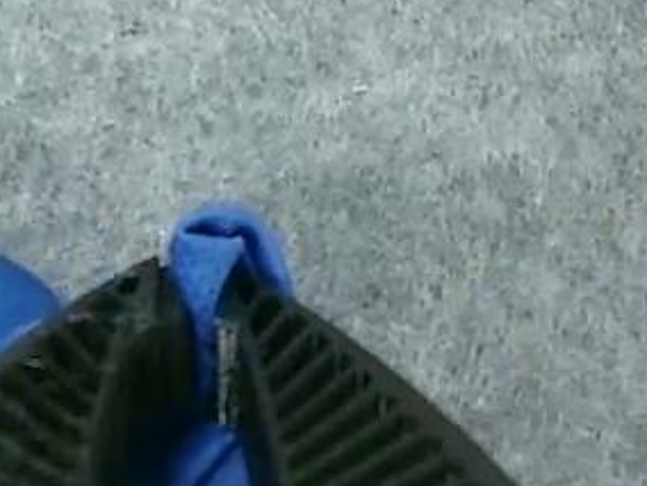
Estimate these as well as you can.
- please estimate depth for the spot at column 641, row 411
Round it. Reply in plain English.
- Looks like 7 inches.
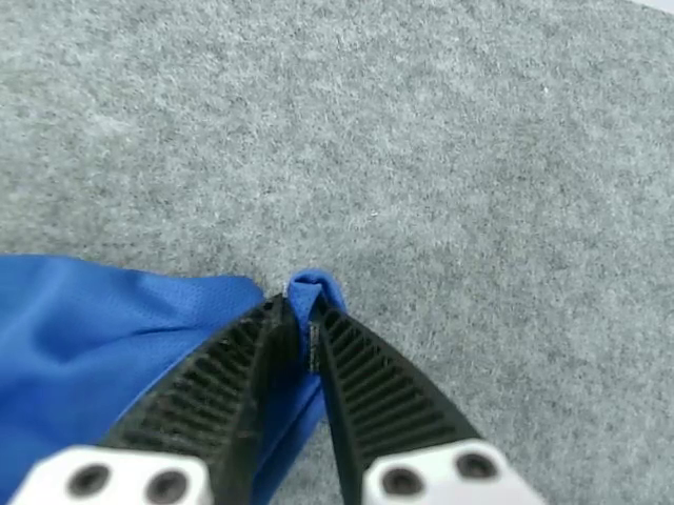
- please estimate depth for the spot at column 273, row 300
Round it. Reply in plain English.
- Looks like 5 inches.
